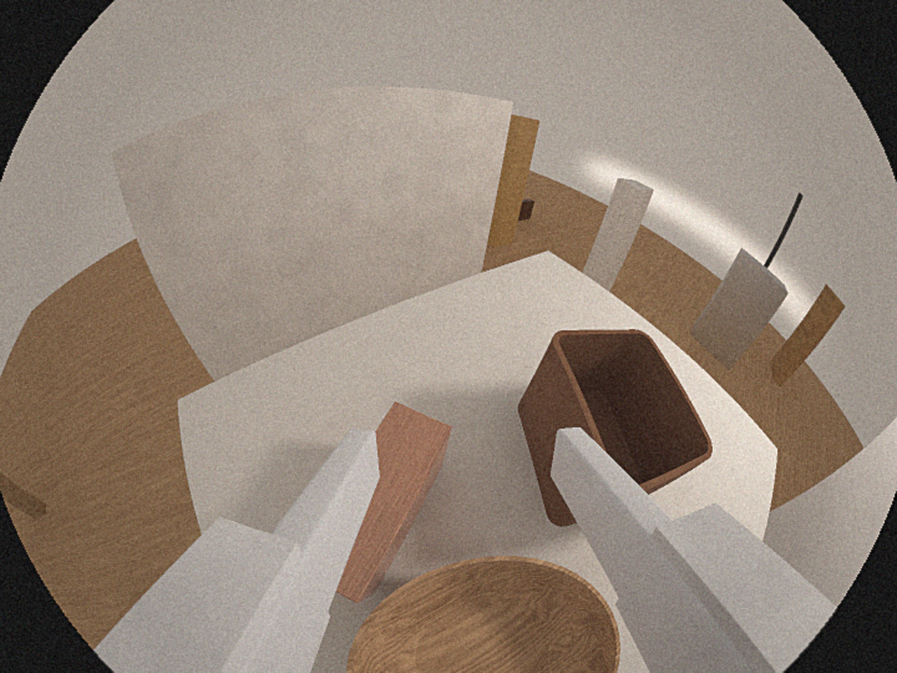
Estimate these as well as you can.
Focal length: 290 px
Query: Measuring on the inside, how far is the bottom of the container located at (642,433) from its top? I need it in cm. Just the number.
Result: 10.5
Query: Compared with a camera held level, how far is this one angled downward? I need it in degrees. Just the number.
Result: 45
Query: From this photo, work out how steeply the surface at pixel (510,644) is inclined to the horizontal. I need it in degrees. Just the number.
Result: 0
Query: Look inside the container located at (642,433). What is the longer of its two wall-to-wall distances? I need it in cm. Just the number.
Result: 14.4
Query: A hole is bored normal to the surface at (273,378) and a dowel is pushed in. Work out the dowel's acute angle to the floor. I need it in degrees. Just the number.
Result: 90
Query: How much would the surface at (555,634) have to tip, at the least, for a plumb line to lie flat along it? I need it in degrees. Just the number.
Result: 53
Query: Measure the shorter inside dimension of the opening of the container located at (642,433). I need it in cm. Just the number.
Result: 12.0
